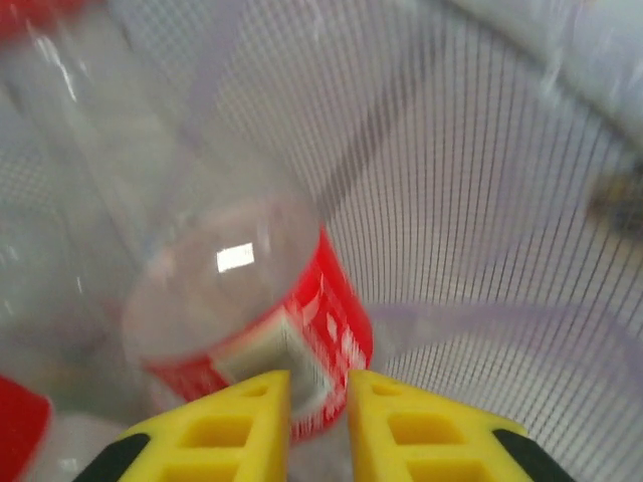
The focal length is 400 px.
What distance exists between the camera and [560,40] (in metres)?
0.101

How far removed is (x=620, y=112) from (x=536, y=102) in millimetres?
20

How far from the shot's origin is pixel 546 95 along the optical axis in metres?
0.110

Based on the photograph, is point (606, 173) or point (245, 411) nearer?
point (245, 411)

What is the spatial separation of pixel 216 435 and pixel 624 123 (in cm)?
12.5

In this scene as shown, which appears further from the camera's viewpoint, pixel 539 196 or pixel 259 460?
pixel 539 196

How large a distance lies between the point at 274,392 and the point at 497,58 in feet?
0.350

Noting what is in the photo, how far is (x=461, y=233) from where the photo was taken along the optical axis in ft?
0.493

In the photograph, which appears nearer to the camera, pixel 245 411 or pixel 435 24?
pixel 245 411

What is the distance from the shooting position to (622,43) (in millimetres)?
97

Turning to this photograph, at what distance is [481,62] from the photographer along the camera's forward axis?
11.2 centimetres

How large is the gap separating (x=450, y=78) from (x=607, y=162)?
5.0cm

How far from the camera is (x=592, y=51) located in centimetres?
10.0

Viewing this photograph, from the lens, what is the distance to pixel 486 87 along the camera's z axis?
0.116 metres

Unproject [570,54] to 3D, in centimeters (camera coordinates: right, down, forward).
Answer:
(6.7, -4.9, 10.3)

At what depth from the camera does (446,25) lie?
0.109 meters

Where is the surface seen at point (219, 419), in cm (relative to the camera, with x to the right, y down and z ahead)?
(-1.7, 3.2, 7.0)
